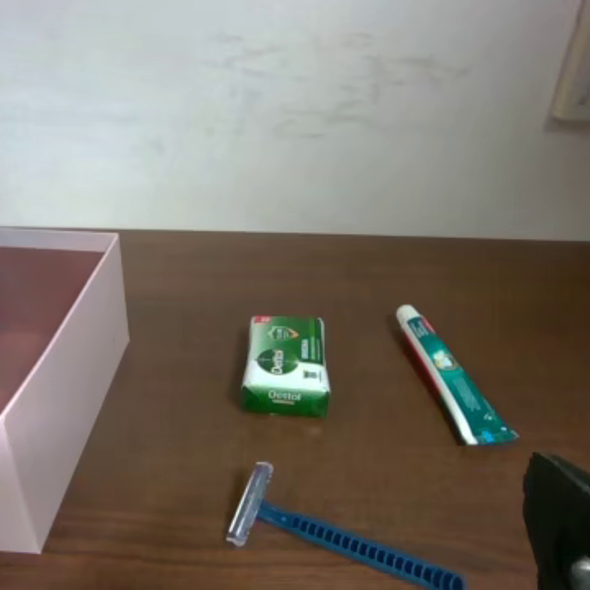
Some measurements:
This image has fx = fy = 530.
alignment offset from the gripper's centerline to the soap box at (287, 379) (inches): right 1.1, down 4.9
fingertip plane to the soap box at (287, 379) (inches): 8.7
